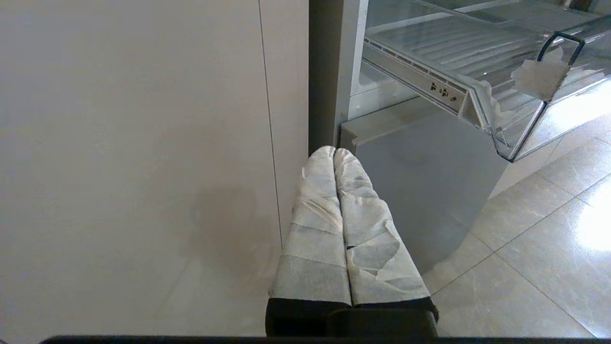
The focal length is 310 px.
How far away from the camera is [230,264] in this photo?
1.944ft

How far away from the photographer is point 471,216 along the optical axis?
1038 millimetres

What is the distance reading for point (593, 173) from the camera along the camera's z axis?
4.897ft

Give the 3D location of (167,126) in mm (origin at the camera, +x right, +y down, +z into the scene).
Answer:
(-158, -57, 354)

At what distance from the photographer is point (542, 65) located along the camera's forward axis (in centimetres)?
27.6

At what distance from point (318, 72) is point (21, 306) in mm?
501

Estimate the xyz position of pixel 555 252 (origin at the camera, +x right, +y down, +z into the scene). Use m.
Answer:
(0.974, 0.299, 1.200)

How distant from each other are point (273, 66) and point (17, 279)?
39.7 centimetres

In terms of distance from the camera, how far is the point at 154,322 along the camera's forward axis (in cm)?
56.8

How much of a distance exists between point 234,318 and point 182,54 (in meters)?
0.632

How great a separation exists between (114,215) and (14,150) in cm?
12.8

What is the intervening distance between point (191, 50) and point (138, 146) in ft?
0.405

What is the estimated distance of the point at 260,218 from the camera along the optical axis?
1.834ft

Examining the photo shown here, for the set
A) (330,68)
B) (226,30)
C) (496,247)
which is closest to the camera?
(226,30)

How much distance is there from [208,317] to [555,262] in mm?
1271

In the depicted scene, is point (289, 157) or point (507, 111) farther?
point (289, 157)

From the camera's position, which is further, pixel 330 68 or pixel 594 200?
pixel 594 200

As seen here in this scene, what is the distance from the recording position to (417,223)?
2.652 feet

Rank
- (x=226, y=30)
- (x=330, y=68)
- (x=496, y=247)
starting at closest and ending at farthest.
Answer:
(x=226, y=30)
(x=330, y=68)
(x=496, y=247)

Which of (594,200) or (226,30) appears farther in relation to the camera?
(594,200)

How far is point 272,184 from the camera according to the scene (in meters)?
0.523

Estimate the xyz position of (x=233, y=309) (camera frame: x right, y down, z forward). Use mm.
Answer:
(-166, 305, 711)

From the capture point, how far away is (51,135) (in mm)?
295
